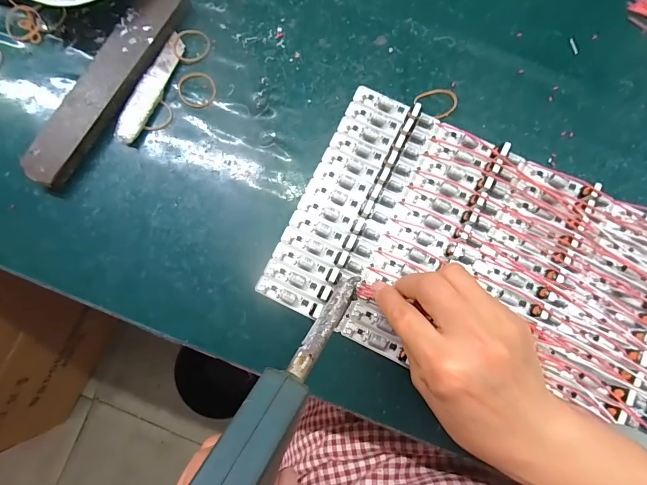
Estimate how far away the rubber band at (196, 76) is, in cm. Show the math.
Opposite edges: (177, 90), (216, 90)
True span: about 3.4 cm
Span in the image = 216 - 177 = 39 px
Focal length: about 360 px
Distance = focal length * true span / span in the image = 360 * 3.4 / 39 = 31.4 cm
